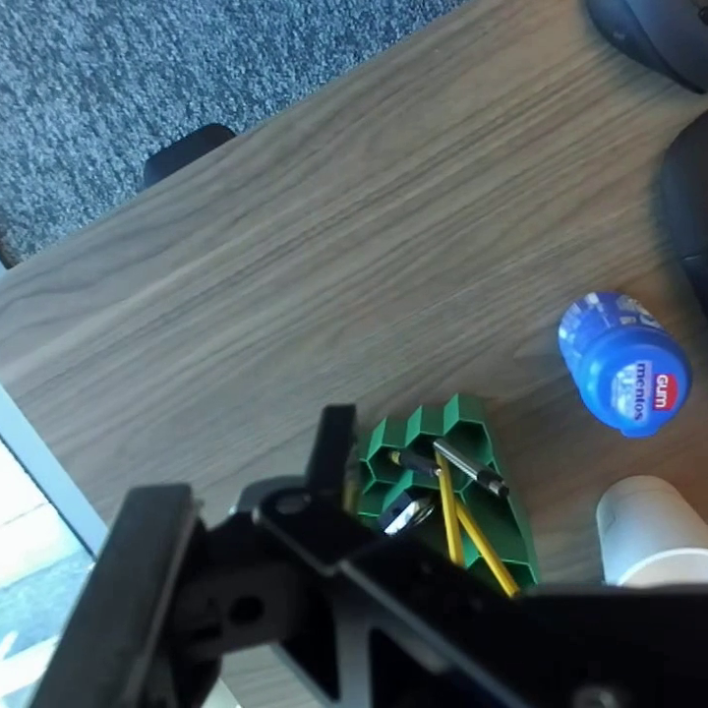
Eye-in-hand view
[request] Using screen coordinates where y increases downward, is the dy needed to move a cursor from the mouse to the blue bottle located at (621, 355) negative or positive? Format: JSON
[reply] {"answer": "positive"}
[request] Hit the blue bottle located at (621, 355) sideways toward the farthest side edge of the frame. Which way is that, left or right? Format: JSON
[reply] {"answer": "left"}
[request] Which half of the photo, left or right, would you crop off to keep the mouse? Format: JSON
[reply] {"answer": "left"}
